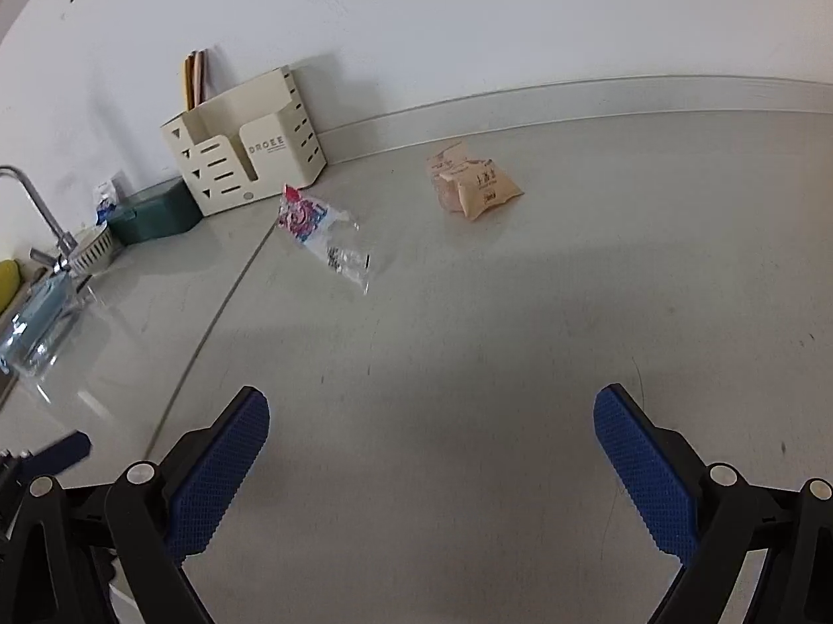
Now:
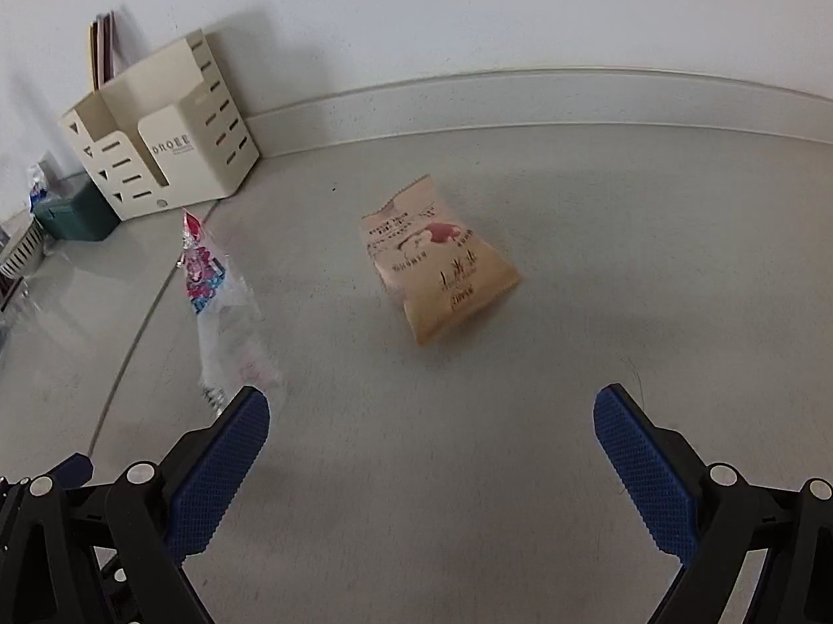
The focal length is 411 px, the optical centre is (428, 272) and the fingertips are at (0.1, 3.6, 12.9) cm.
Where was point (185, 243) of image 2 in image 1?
[281, 211]
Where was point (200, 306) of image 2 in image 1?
[306, 237]
